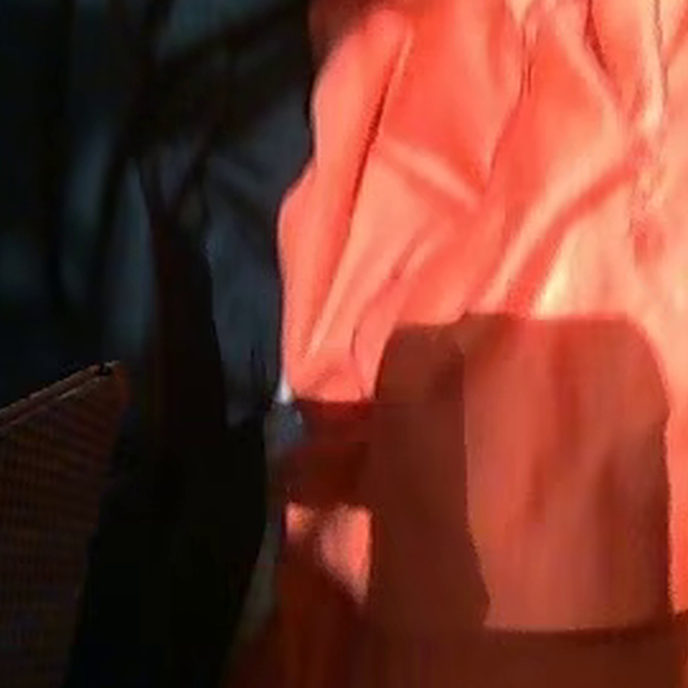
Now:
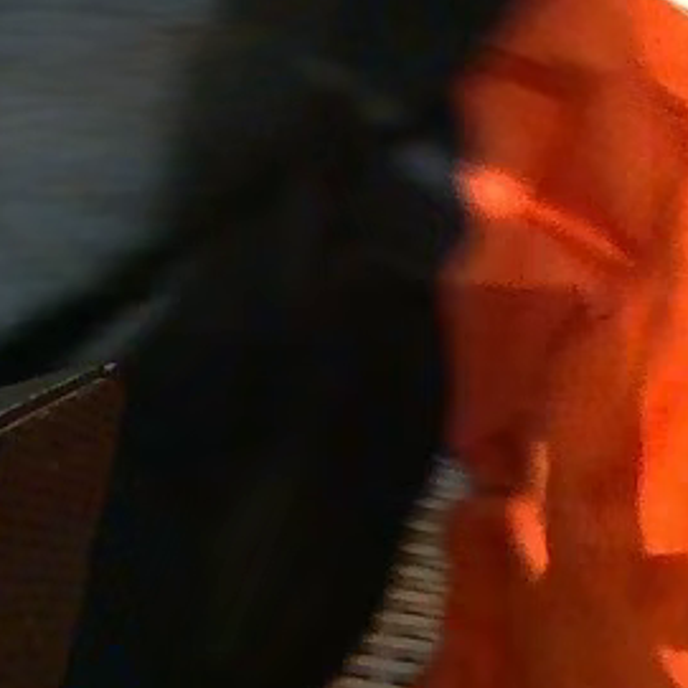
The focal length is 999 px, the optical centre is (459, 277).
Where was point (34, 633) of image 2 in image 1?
on the gripper
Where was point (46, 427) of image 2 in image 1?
on the gripper
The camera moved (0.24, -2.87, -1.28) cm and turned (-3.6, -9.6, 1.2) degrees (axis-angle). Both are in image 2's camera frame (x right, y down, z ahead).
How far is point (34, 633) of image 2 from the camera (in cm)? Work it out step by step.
In image 1: it moves with the camera, so can't triangulate
Depth by eye ~ 8.3 cm
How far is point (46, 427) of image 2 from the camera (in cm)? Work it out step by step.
In image 1: it moves with the camera, so can't triangulate
Depth by eye ~ 8.7 cm
